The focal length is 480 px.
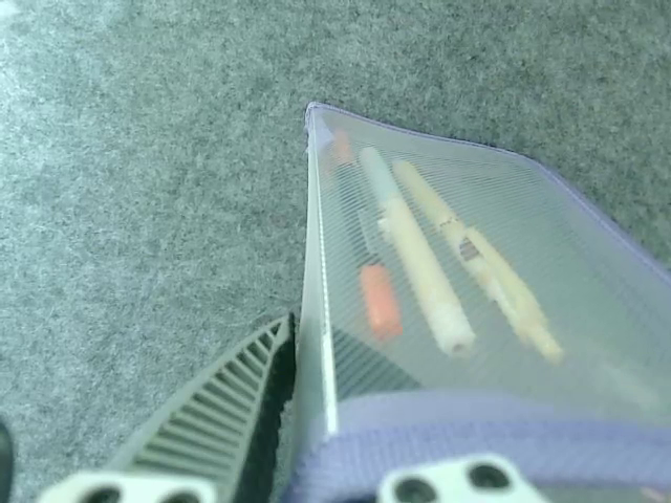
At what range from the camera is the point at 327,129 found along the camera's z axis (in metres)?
0.219

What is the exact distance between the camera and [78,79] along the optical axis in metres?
0.213

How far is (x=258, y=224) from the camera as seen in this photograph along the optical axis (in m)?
0.237

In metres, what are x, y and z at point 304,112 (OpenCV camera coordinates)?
(-0.011, -0.064, 0.227)

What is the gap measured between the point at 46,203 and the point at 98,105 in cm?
5.3

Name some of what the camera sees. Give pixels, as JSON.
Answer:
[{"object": "pouch", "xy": [472, 294]}]

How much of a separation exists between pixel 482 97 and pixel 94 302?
21.7cm

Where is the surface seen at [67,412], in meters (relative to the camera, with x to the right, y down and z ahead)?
(-0.139, 0.088, 0.255)

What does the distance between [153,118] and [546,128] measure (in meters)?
0.192

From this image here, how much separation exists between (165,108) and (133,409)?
6.23 inches

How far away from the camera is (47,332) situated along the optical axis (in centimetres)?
24.3

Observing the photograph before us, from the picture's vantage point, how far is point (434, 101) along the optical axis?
232 millimetres

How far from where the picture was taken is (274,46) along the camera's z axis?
0.217 m

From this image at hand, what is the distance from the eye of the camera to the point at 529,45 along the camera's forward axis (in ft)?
0.749

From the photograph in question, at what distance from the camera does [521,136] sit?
24.2cm
